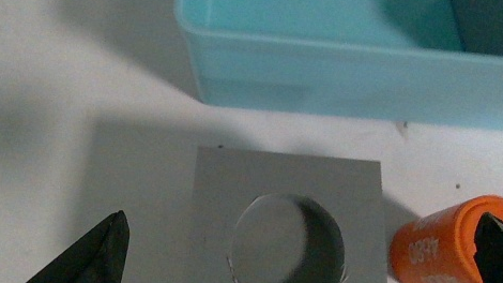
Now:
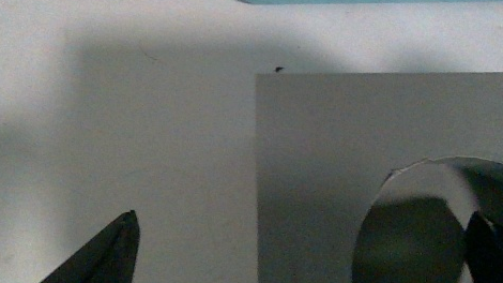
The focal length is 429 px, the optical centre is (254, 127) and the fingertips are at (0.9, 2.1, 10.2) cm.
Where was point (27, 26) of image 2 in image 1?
[62, 105]
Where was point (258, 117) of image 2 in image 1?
[196, 167]
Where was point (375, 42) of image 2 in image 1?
[281, 134]
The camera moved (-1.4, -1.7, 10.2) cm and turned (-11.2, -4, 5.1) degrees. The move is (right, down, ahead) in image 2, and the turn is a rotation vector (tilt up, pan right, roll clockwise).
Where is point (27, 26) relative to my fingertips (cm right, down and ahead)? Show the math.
In image 1: (62, 105)
Lens distortion: small
With the camera's turn undone = (62, 105) rotated by (11.2, 4, -5.1) degrees = (88, 37)
Shift in x = 88 − 27 = 61 px
Pixels from centre = 88 − 254 = -166 px
Depth = (focal length × move right − pixels from centre × move ahead) / shift = (429 × (-1.4) − (-166) × 10.2) / 61 = (-600.6 − (-1693.2)) / 61 = 1092.6 / 61 = 17.9 cm
Right of the camera ≈ -9.6 cm
Down from the camera ≈ -4.3 cm
From the fingertips = (right, down, depth) − fingertips = (-9.6, -4.3, 17.9) − (0.9, 2.1, 10.2) = (-10.5, -6.4, 7.7) cm
Is that point where the fingertips would close? no
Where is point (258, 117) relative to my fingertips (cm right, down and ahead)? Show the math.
In image 1: (196, 167)
Lens distortion: small
With the camera's turn undone = (196, 167) rotated by (11.2, 4, -5.1) degrees = (226, 87)
Shift in x = 226 − 258 = -32 px
Pixels from centre = 226 − 254 = -28 px
Depth = (focal length × move right − pixels from centre × move ahead) / shift = (429 × (-1.4) − (-28) × 10.2) / (-32) = (-600.6 − (-285.6)) / (-32) = -315 / (-32) = 9.8 cm
Right of the camera = (x − centre x) × depth / focal length = (258 − 254) × 9.8 / 429 = 0.1 cm
Down from the camera = (y − centre y) × depth / focal length = (117 − 127) × 9.8 / 429 = -0.2 cm
From the fingertips = (right, down, depth) − fingertips = (0.1, -0.2, 9.8) − (0.9, 2.1, 10.2) = (-0.8, -2.3, -0.4) cm
Is that point where the fingertips would close? no
